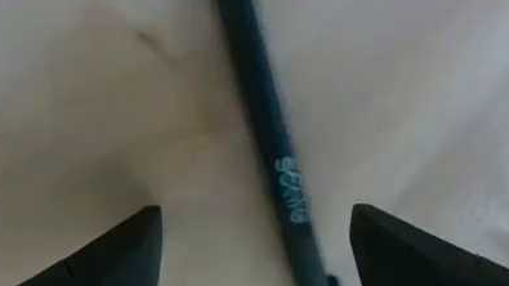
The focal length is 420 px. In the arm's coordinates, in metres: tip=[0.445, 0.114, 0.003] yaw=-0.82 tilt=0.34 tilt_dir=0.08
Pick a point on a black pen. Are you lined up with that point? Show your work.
Black pen: at (276, 159)
Spot straight below the gripper: (251, 217)
Error right in the image ≈ 0.005 m
Error up in the image ≈ 0.019 m
Image right, in the arm's axes = (cos(yaw), sin(yaw)) = (cos(-0.82), sin(-0.82)) = (0.682, -0.731)
Image up, in the arm's axes = (-sin(yaw), cos(yaw)) = (0.731, 0.682)
Move = error right · image right + error up · image up = 0.005 · (0.682, -0.731) + 0.019 · (0.731, 0.682) = (0.017, 0.009) m
New position = tip + move = (0.445, 0.114) + (0.017, 0.009) = (0.462, 0.123) m
Length of the move = √(0.017² + 0.009²) = 0.019 m
Lined up (within 0.02 m)? 0.019 < 0.02, so yes
